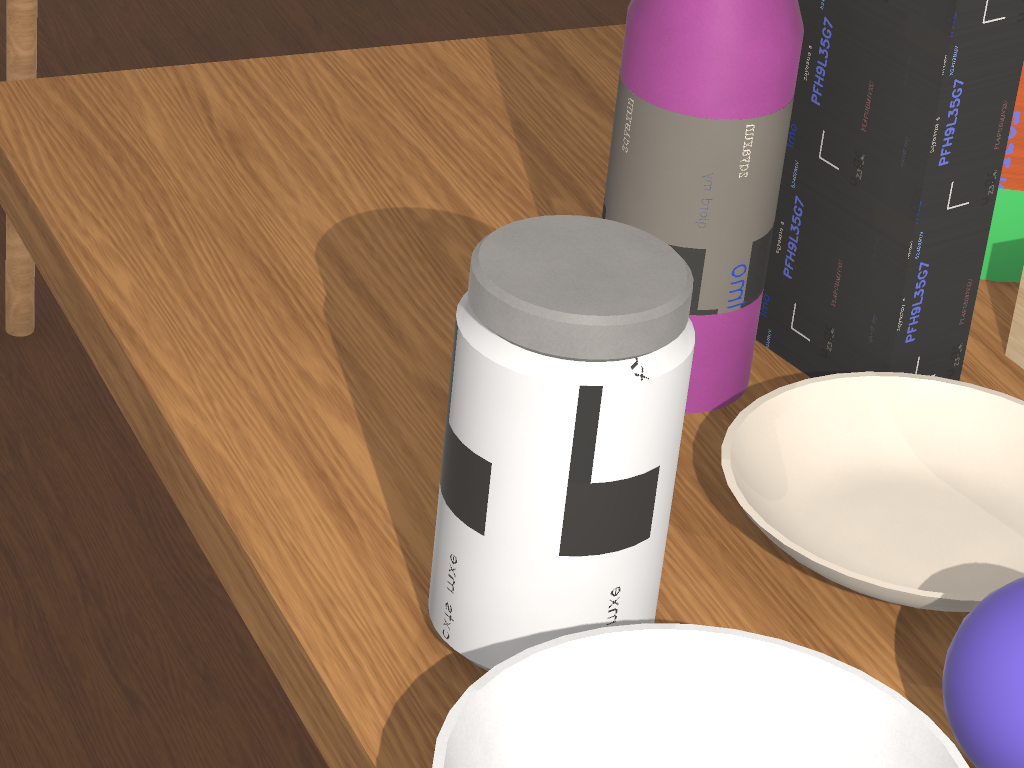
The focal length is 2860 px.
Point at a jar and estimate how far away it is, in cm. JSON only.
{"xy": [560, 434], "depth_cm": 81.5}
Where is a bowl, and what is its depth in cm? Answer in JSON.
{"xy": [887, 483], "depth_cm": 97.7}
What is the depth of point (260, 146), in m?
1.163
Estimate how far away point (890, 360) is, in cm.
100.3
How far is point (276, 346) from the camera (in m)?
1.026
